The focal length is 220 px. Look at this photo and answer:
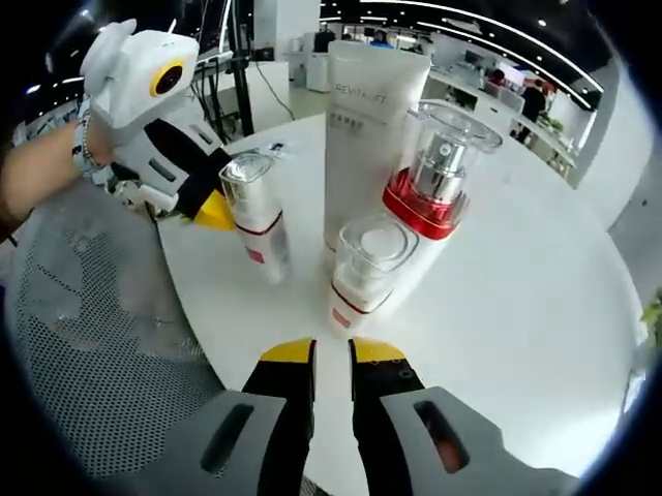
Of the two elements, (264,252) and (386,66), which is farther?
(264,252)

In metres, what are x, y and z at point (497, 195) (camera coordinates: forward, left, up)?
(0.322, -0.310, 0.092)

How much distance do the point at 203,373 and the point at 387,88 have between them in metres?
0.242

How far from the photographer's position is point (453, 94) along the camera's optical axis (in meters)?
2.247

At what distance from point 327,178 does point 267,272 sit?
3.88 inches

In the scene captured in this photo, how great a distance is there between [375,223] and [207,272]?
194mm

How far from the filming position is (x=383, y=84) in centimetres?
7.9

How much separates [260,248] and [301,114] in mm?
2590

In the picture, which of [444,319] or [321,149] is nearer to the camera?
[444,319]

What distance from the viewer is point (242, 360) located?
15.6 centimetres

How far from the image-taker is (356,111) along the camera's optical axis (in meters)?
0.096

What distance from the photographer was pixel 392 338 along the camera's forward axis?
175 millimetres

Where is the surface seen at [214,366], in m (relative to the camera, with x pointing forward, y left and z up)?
(0.148, 0.103, -0.107)

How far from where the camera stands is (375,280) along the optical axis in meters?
0.088

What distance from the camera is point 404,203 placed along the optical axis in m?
0.092

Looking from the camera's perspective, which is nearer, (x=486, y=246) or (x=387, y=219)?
(x=387, y=219)

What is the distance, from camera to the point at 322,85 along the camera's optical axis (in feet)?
8.870
